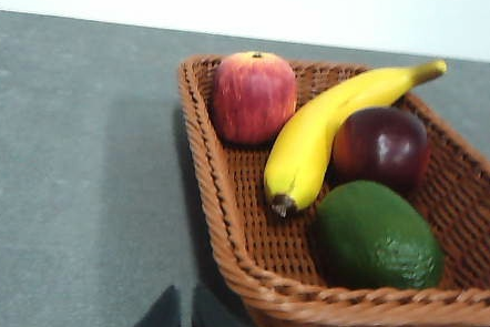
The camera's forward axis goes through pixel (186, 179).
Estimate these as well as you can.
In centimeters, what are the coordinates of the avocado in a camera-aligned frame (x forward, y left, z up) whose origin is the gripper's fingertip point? [13.7, -9.5, -0.2]
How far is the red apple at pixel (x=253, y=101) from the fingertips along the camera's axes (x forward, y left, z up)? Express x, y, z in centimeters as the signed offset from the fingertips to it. [25.7, -4.9, 8.8]
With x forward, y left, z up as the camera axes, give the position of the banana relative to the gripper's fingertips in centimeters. [21.6, -7.6, 4.5]
